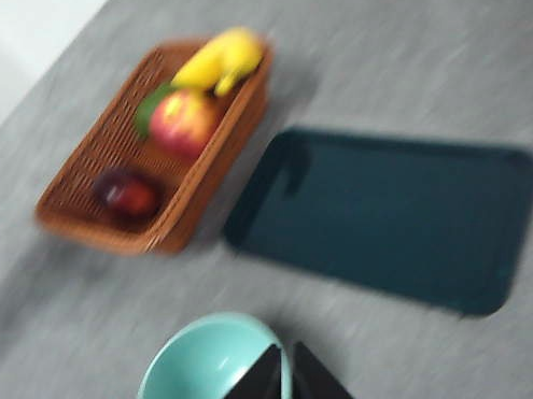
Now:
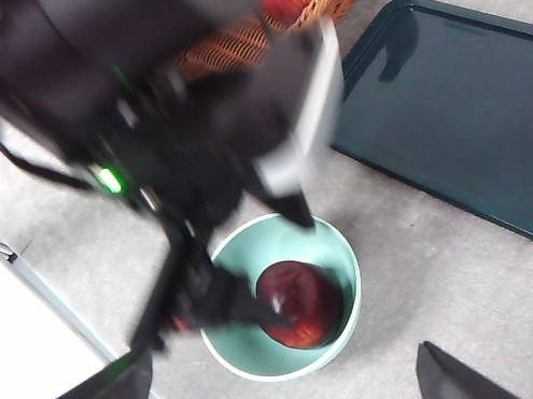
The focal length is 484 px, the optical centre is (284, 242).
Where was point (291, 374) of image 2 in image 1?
out of view
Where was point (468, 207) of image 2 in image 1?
[373, 287]
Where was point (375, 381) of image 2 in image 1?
out of view
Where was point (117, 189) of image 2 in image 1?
moved
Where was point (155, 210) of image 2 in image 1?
moved
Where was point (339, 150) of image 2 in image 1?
[256, 257]
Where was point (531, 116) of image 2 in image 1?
[408, 205]
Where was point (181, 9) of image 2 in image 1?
moved
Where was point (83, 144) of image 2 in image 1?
moved
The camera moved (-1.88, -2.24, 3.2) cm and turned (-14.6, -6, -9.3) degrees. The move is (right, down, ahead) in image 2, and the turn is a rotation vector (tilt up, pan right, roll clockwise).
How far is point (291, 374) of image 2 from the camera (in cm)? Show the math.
In image 1: out of view, so can't triangulate
Depth ≈ 30.8 cm
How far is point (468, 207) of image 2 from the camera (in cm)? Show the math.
In image 1: (373, 287)
Lens distortion: small
Without the rotation = (373, 287) rotated by (14.6, 6, 9.3) degrees = (429, 181)
Shift in x = 429 − 468 = -39 px
Pixels from centre = 429 − 284 = 145 px
Depth = (focal length × move right − pixels from centre × move ahead) ÷ shift = (484 × (-1.88) − 145 × 3.2) ÷ (-39) = (-909.92 − 464) ÷ (-39) = -1373.92 ÷ (-39) = 35.2 cm
